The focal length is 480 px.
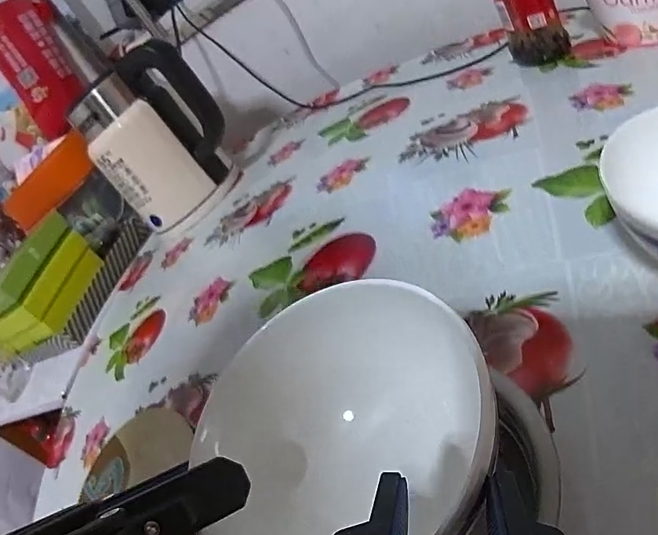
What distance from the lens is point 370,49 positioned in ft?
2.22

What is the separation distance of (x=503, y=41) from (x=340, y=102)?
0.23m

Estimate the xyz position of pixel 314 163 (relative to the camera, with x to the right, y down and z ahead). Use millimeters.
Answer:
(-19, -114, 526)

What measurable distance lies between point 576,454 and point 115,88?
60.8 cm

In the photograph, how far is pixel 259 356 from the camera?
0.19 m

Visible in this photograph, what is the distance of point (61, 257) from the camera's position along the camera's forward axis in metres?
0.65

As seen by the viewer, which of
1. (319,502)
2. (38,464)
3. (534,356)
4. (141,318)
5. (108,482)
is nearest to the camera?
(319,502)

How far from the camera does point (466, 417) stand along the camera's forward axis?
13.4 cm

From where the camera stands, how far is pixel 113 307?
60.5 cm

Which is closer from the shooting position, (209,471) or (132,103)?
(209,471)

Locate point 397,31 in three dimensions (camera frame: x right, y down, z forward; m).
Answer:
(0.080, -0.349, 0.647)

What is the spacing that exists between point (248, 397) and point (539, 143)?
0.919 feet

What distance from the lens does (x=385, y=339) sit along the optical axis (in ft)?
0.56

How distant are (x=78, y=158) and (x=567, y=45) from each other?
697 millimetres

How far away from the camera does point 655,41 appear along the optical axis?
36.4cm

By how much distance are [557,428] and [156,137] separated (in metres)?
0.55

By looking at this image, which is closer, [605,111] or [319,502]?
[319,502]

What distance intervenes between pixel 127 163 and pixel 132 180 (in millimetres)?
25

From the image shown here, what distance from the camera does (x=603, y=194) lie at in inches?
10.29

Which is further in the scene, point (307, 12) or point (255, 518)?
point (307, 12)

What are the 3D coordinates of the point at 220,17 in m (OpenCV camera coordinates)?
(-0.190, -0.401, 0.690)

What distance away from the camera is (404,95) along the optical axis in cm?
54.5

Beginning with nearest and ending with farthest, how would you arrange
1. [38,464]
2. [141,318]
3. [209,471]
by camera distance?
[209,471]
[141,318]
[38,464]
